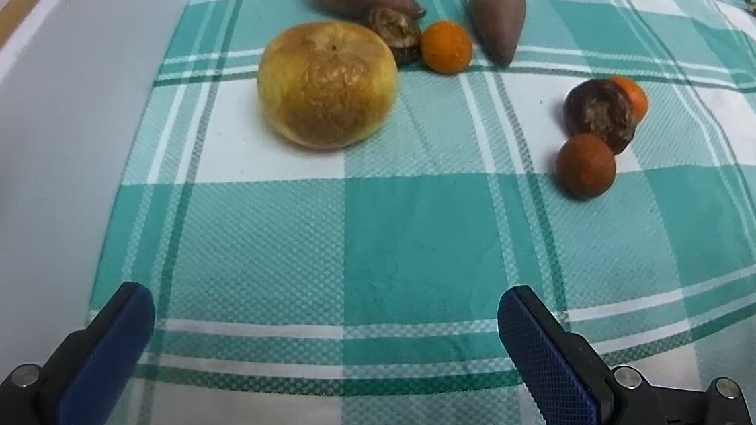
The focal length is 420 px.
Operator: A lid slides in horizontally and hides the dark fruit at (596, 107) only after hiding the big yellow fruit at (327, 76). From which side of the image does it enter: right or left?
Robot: left
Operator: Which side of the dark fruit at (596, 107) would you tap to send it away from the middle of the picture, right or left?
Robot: left
